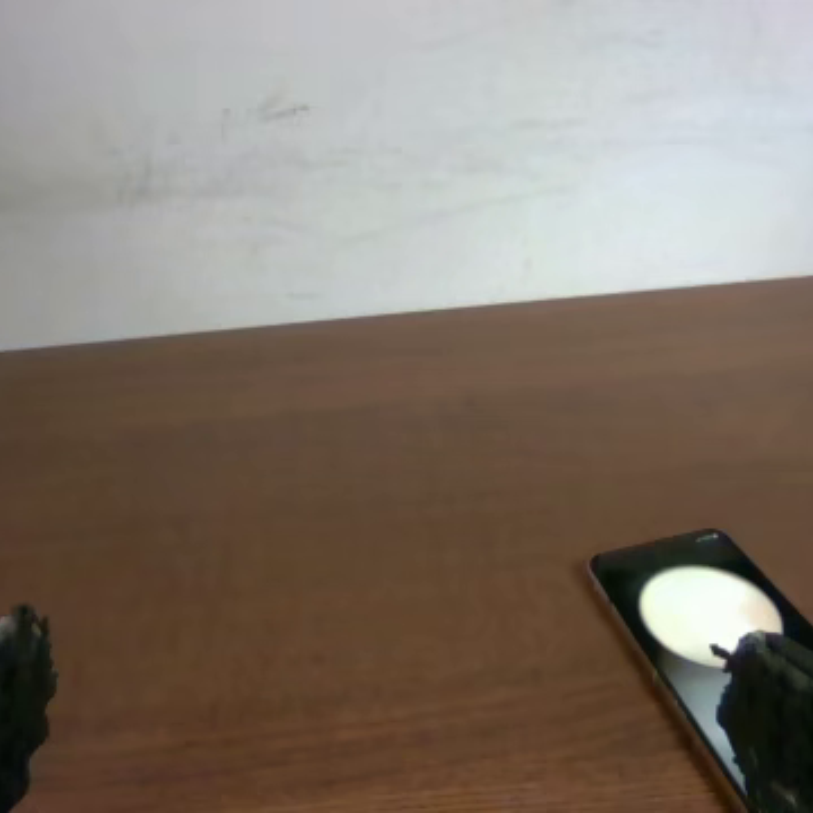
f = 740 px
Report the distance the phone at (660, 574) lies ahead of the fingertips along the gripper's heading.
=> 19.7 cm
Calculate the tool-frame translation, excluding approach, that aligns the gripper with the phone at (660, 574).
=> Right 11.8 cm and down 14.4 cm
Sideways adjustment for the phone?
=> Right 11.8 cm
